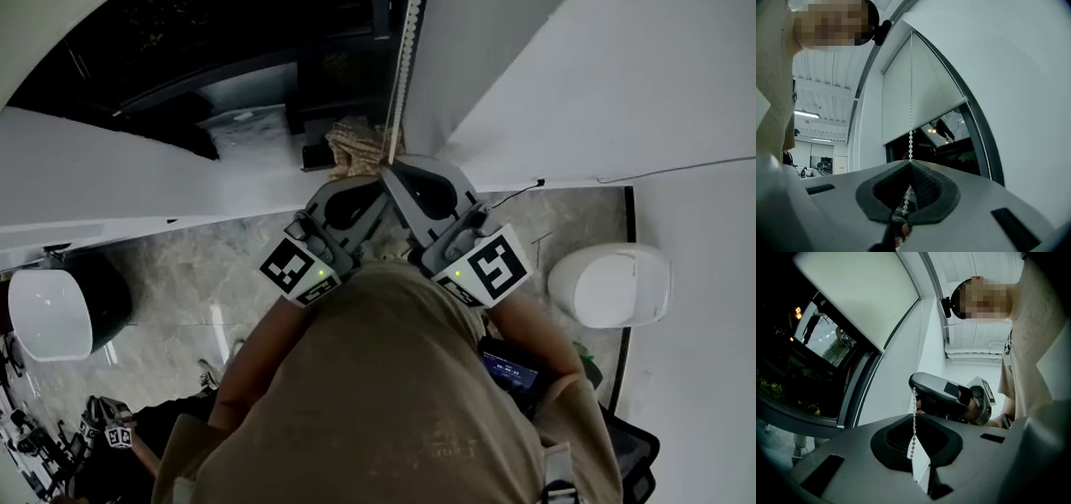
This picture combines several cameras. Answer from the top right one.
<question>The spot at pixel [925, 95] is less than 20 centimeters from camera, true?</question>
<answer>Nope</answer>
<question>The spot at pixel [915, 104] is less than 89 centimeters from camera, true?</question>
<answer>Yep</answer>
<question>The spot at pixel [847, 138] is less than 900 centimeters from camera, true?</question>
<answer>Yep</answer>
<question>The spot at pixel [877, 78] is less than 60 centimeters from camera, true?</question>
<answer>Nope</answer>
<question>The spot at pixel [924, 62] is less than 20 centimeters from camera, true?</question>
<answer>Nope</answer>
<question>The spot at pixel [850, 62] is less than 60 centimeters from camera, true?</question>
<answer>Nope</answer>
